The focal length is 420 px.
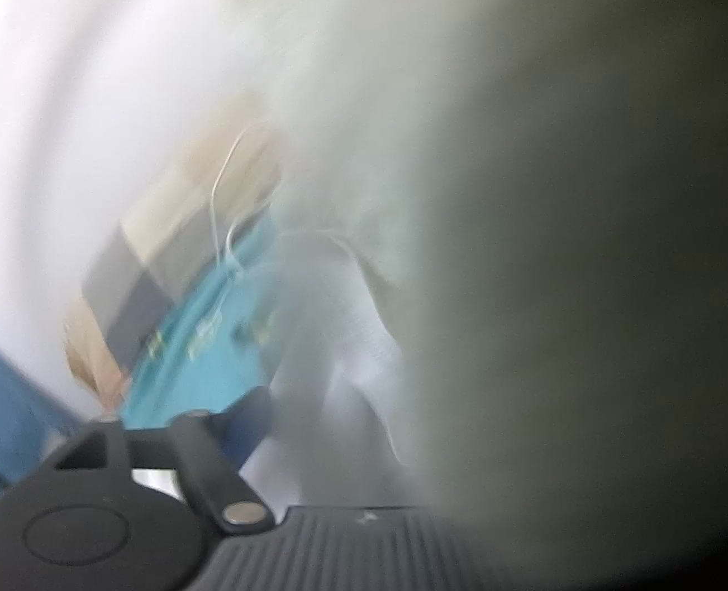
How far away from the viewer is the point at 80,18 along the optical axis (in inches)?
28.23

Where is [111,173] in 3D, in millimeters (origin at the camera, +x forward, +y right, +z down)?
(861, -626, -303)

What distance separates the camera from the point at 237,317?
0.464 meters

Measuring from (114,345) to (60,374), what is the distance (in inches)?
18.19

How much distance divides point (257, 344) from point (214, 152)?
57.6 cm

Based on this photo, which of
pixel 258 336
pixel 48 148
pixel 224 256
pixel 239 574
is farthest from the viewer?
pixel 48 148

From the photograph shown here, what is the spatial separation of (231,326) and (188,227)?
0.356 meters

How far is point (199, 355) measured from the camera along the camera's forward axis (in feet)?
1.577

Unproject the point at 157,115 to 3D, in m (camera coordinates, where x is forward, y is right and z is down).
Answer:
(0.866, -0.509, -0.443)

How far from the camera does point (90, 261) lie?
2.925 ft

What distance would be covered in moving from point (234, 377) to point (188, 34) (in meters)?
0.944

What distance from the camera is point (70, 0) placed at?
2.252 ft

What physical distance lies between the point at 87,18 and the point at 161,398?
1012 millimetres

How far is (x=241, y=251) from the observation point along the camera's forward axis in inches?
25.31

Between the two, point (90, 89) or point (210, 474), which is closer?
point (210, 474)

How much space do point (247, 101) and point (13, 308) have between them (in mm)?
849

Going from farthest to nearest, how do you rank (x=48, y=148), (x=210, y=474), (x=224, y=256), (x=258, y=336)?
1. (x=48, y=148)
2. (x=224, y=256)
3. (x=258, y=336)
4. (x=210, y=474)

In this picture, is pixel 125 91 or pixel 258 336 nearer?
pixel 258 336

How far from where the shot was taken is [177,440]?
7.8cm

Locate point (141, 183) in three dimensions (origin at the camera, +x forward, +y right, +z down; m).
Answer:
(0.891, -0.548, -0.274)

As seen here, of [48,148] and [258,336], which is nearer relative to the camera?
[258,336]

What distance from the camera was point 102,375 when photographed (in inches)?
28.17

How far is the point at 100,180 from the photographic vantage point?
85.6 cm
